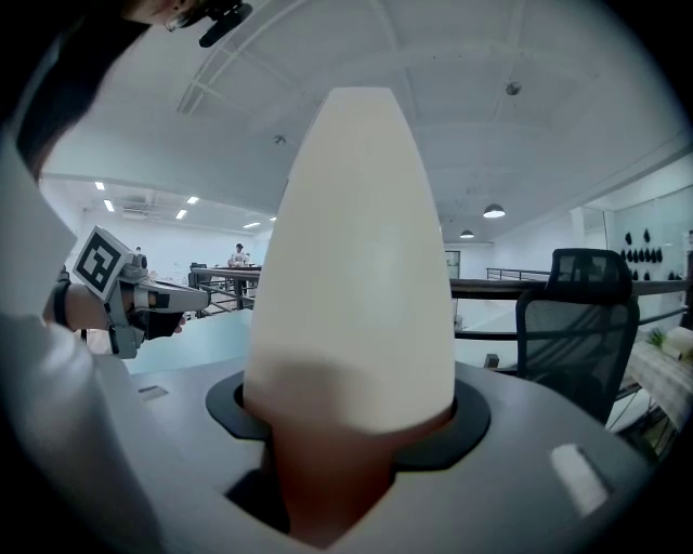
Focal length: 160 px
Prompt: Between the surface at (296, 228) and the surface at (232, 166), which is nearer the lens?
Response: I'd say the surface at (296, 228).

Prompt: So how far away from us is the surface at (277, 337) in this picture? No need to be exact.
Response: Maybe 53 mm.

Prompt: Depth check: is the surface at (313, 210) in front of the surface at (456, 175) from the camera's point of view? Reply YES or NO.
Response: YES

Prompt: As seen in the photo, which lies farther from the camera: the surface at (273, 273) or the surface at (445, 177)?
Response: the surface at (445, 177)

